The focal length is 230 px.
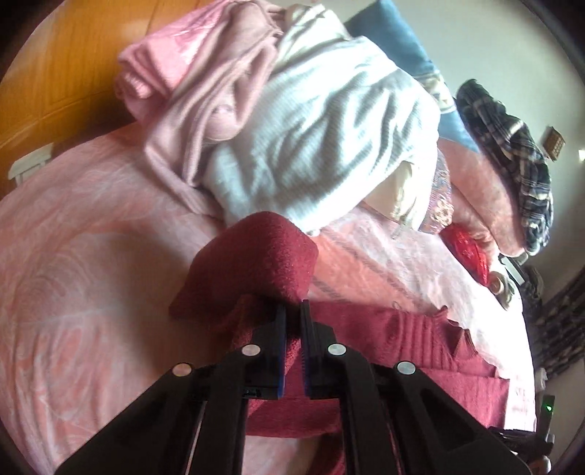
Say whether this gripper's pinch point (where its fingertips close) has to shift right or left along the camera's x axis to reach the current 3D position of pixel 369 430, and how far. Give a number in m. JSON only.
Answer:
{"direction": "right", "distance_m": 0.019}

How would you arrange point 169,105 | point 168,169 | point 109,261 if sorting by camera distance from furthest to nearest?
point 168,169
point 169,105
point 109,261

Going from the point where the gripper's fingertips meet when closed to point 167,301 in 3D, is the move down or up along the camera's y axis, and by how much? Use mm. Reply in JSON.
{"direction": "down", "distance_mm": 23}

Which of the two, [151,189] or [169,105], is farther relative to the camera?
[151,189]

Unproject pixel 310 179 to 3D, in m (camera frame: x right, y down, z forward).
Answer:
(0.023, -0.085, 0.267)

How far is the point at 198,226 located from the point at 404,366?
299 mm

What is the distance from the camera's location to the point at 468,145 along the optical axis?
375mm

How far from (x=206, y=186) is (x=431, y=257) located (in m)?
0.530

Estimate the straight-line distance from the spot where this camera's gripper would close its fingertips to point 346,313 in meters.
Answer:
0.171

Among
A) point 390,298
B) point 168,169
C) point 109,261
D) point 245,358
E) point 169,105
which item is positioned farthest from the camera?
point 390,298

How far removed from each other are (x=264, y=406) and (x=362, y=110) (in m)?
0.372

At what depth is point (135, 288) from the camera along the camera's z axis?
0.204 metres

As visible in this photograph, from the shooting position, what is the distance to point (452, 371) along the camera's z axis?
26.3 cm

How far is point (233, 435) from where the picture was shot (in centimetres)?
3.9

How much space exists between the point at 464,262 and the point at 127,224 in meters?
0.828

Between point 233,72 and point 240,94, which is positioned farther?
point 240,94

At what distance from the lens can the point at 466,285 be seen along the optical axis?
0.488 m

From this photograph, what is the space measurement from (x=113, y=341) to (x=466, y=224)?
0.938m

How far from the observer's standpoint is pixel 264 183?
0.283m

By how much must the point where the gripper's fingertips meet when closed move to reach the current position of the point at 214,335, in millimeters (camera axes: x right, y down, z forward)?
(-79, 55, 81)

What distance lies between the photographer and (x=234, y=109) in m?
0.256

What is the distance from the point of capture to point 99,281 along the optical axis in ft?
0.611

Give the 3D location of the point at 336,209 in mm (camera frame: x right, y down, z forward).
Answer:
(54, -47, 268)

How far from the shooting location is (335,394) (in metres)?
0.062

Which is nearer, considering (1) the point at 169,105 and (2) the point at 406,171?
(1) the point at 169,105

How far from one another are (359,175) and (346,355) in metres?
0.237

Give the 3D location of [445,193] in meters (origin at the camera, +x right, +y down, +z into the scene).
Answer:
(0.330, -0.118, 0.392)
